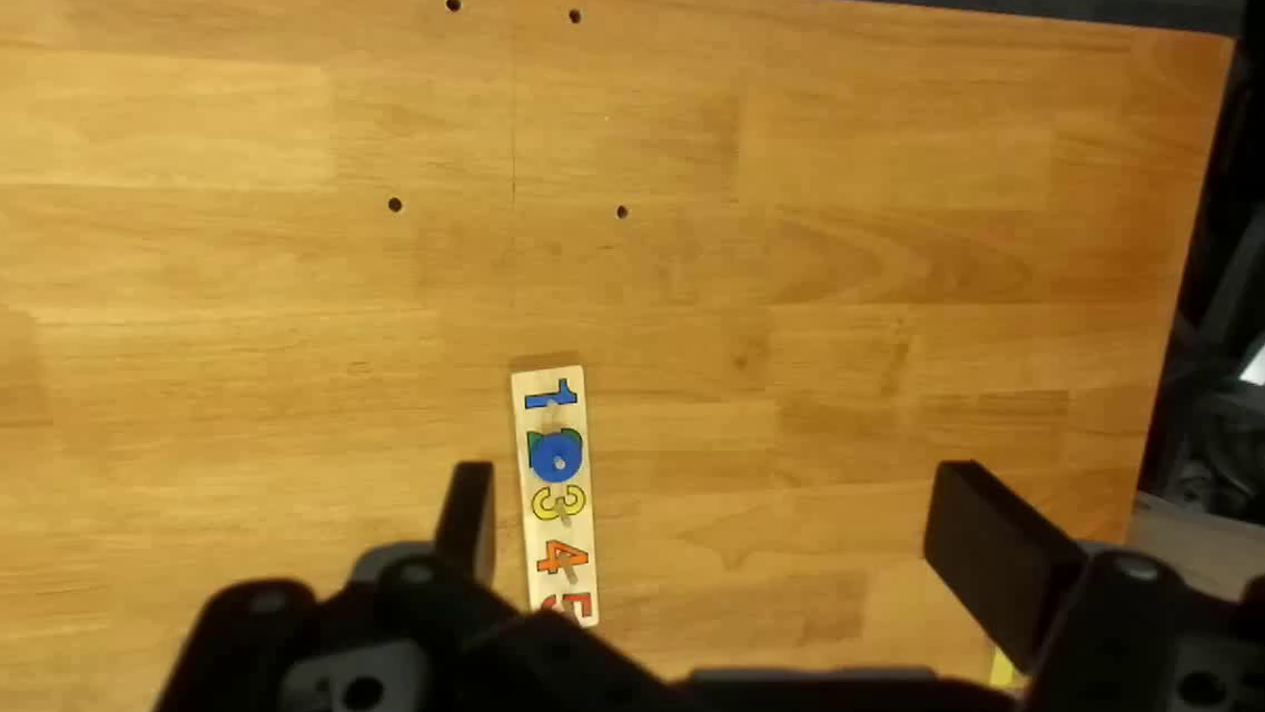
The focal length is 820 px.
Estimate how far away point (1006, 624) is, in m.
0.135
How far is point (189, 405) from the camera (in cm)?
55.6
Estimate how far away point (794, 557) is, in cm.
69.0
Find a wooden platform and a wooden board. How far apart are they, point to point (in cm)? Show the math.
Wooden platform: pixel (191, 350), depth ≈ 54.7 cm
Wooden board: pixel (547, 389), depth ≈ 60.3 cm
Gap across the image ≈ 23.8 cm
Depth gap = 60.3 - 54.7 = 5.6 cm
Total distance = √(gap across the image² + depth gap²) = √(23.8² + 5.6²) = 24.4 cm
